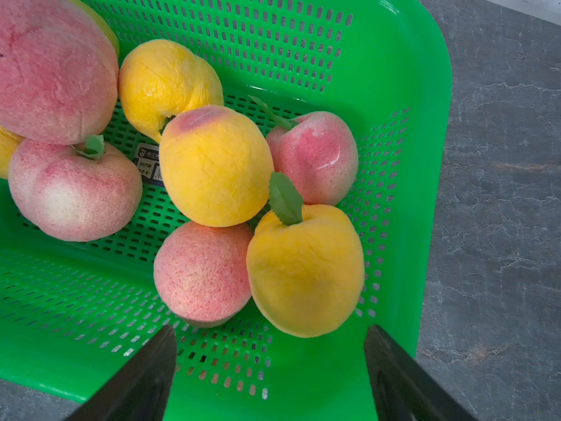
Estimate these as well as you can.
<question>If I want the fingers aimed exactly at the pink peach @ (313,151), how do I shift them without going forward? Answer in inches.</question>
<answer>right by 1.2; up by 1.9</answer>
<question>Which way is the basket @ (44,310) from the fingertips, left or right, and how far? Answer in inches.</question>
<answer>left by 5.5</answer>
<question>Compute the distance between the fingertips and the pink-red toy peach @ (75,190). Answer in inches. Number only.</question>
<answer>5.9</answer>
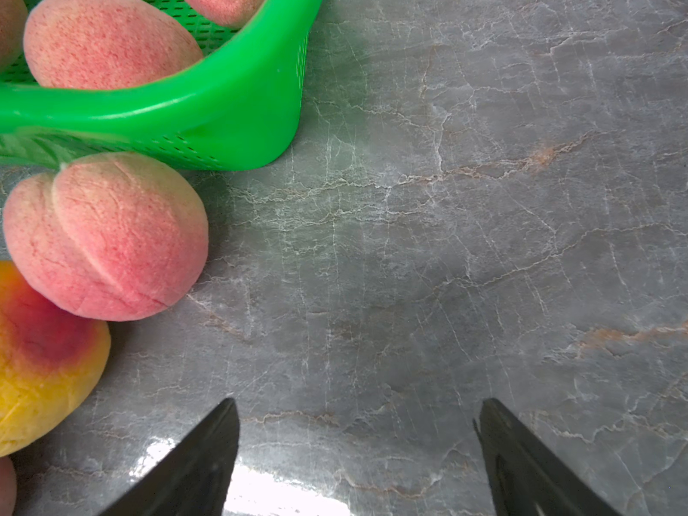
<question>If I want the fingers aimed exactly at the green basket @ (216,117), how do I shift them without going forward? Answer in inches.</question>
<answer>left by 2.0; up by 3.2</answer>
